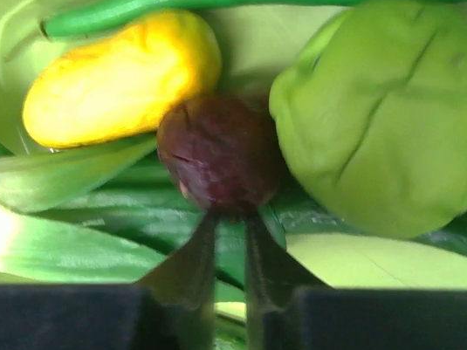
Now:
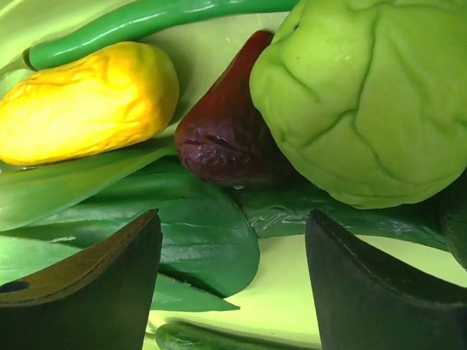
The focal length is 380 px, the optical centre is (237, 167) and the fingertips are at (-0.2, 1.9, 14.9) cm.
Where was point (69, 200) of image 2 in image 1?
[90, 183]
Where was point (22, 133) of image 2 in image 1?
[57, 110]
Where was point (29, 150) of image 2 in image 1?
[64, 127]
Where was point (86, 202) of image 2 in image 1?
[115, 186]
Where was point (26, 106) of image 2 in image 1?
[62, 82]
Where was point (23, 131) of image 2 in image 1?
[58, 107]
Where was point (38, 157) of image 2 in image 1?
[73, 135]
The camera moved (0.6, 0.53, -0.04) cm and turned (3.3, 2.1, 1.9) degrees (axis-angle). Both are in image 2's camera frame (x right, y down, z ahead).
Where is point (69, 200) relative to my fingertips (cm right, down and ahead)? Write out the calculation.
Same point in image 1: (90, 183)
Lens distortion: too large to triangulate
Depth ≈ 15.7 cm
Right of the camera = (x - centre x) * depth / focal length = (69 - 237) * 15.7 / 380 = -6.9 cm
Down from the camera = (y - centre y) * depth / focal length = (200 - 167) * 15.7 / 380 = 1.4 cm
From the fingertips = (right, down, depth) - fingertips = (-6.9, 1.4, 15.7) - (-0.2, 1.9, 14.9) = (-6.7, -0.5, 0.8) cm
Would closing now pinch that exact spot? no
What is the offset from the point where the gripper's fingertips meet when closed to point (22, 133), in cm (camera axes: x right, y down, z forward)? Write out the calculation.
Same point in image 1: (57, 110)
Lens distortion: too large to triangulate
Depth ≈ 16.8 cm
Right of the camera = (x - centre x) * depth / focal length = (22 - 237) * 16.8 / 380 = -9.5 cm
Down from the camera = (y - centre y) * depth / focal length = (133 - 167) * 16.8 / 380 = -1.5 cm
From the fingertips = (right, down, depth) - fingertips = (-9.5, -1.5, 16.8) - (-0.2, 1.9, 14.9) = (-9.3, -3.4, 1.9) cm
Would closing now pinch that exact spot? no
